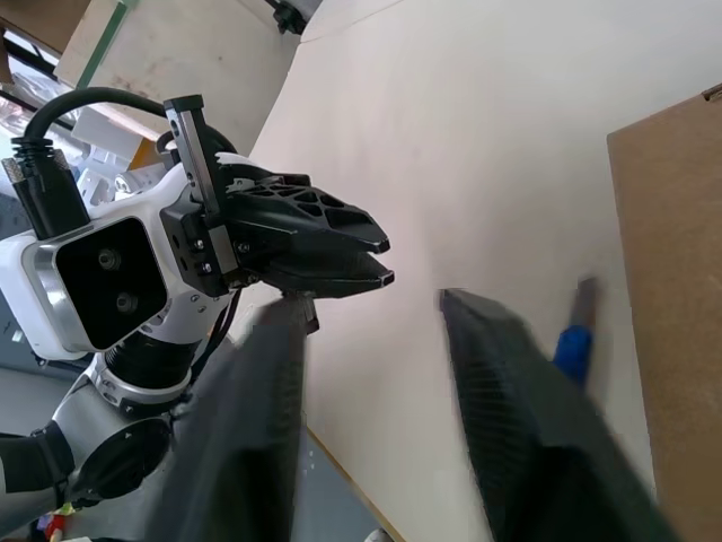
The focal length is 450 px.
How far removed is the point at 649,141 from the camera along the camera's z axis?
143 millimetres

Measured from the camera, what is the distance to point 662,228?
0.130 meters

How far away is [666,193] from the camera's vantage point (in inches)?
5.24

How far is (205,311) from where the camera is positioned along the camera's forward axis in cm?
26.4

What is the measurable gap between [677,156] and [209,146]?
0.499 ft

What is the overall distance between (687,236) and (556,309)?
0.086 m

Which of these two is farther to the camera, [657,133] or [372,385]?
[372,385]

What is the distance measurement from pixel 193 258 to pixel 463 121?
226 millimetres

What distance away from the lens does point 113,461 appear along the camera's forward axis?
0.279 meters

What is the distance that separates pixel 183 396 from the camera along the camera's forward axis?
0.989ft

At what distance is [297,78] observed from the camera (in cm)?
67.8

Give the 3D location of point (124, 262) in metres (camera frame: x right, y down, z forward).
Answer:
(-0.079, 0.000, 0.158)

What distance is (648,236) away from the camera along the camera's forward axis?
5.21 inches

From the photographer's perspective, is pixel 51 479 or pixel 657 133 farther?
pixel 51 479

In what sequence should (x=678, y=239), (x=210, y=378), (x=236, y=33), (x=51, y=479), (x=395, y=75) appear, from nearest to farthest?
(x=210, y=378) → (x=678, y=239) → (x=51, y=479) → (x=395, y=75) → (x=236, y=33)

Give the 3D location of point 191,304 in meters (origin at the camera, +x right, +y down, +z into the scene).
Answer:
(-0.088, 0.024, 0.253)

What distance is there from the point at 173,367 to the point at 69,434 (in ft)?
0.264

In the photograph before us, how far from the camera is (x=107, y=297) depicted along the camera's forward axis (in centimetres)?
15.3

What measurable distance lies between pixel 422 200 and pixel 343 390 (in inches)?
5.70

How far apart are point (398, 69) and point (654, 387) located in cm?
37.7

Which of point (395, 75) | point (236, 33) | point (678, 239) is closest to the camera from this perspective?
point (678, 239)

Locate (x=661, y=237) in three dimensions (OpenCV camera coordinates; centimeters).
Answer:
(9.3, -0.7, 12.9)

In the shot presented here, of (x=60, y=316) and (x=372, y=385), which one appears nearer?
(x=60, y=316)
